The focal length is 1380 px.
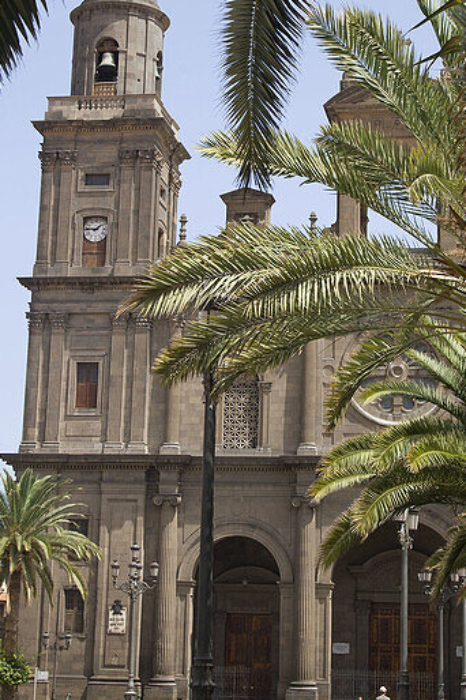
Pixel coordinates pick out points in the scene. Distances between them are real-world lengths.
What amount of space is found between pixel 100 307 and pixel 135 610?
10371mm

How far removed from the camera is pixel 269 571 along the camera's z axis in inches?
1951

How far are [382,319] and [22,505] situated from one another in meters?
30.1

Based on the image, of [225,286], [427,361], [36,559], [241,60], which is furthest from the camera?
[36,559]

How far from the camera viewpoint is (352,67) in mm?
13184

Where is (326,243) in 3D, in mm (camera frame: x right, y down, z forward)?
(896, -1026, 13156)

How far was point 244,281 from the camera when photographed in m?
12.7

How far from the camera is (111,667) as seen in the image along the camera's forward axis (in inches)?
1789

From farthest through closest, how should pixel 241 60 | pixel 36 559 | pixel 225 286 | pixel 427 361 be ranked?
1. pixel 36 559
2. pixel 427 361
3. pixel 225 286
4. pixel 241 60

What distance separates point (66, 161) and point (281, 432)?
41.4 ft

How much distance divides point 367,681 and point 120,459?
1120 cm

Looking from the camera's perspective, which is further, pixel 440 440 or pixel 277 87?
pixel 440 440

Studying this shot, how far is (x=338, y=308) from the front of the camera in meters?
13.5

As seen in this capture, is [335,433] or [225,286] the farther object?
[335,433]

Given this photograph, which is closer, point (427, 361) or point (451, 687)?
point (427, 361)

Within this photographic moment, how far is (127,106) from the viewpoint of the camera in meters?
49.7

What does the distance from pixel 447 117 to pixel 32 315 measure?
1495 inches

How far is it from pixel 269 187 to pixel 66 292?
40.9 metres

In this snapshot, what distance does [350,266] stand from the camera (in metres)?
13.0

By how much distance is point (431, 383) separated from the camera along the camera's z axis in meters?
47.7

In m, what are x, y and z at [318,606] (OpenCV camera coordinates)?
(2.78, 8.27, 45.45)

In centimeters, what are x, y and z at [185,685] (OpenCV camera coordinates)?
(-149, 1079, 4571)

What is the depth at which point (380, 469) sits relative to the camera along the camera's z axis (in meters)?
20.8
